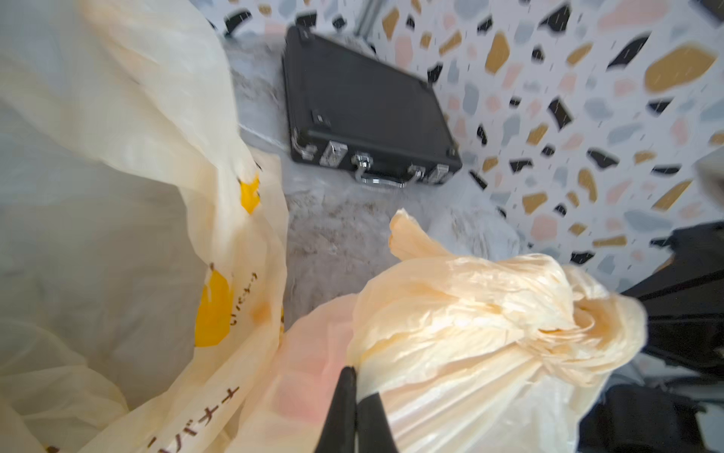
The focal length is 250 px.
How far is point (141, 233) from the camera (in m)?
0.245
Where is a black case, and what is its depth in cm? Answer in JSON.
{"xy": [368, 126], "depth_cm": 36.4}
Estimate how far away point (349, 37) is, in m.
0.599
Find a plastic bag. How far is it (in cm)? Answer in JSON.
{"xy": [488, 324], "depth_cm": 10.9}
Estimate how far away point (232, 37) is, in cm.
42.0
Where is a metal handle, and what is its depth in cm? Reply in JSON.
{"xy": [360, 159], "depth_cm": 36.0}
